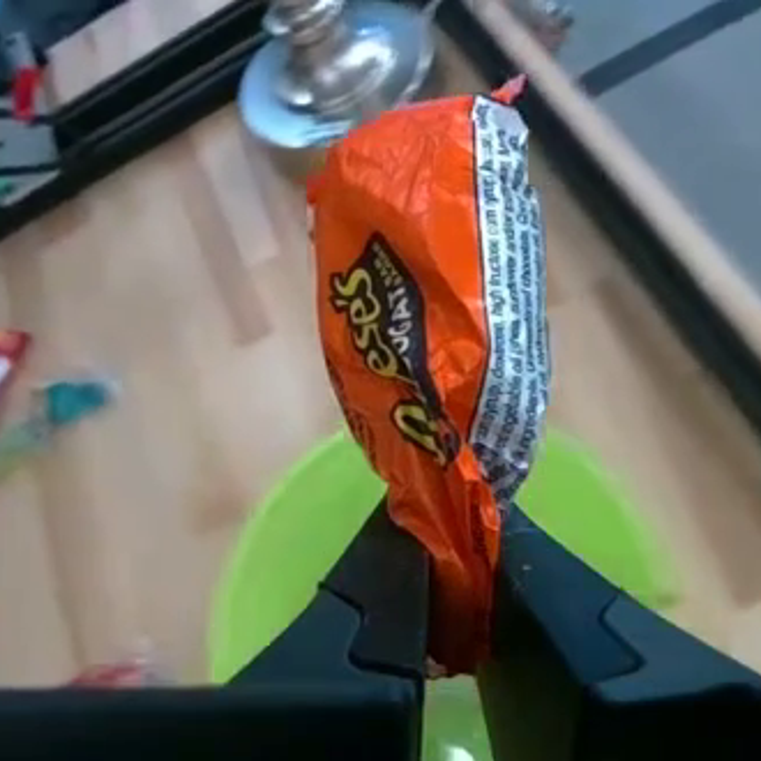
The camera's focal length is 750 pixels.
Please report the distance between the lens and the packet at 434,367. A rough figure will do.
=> 9 centimetres from the camera.
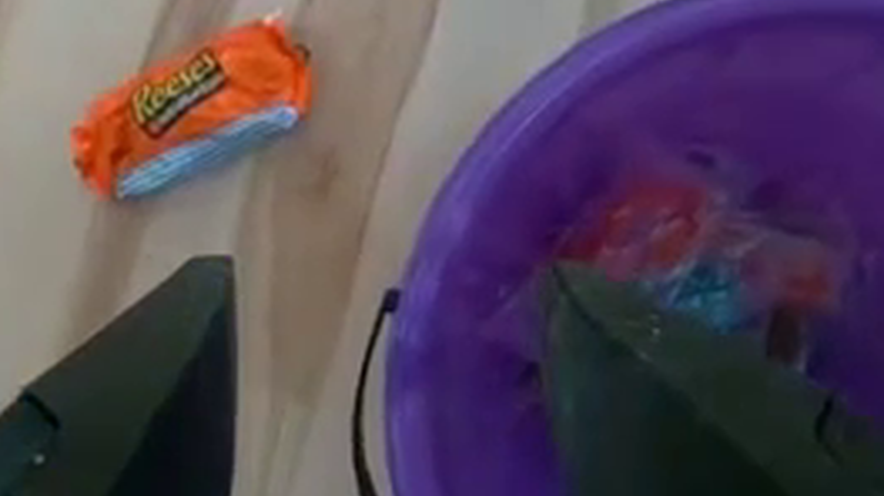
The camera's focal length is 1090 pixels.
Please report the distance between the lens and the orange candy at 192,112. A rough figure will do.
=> 34 centimetres from the camera.
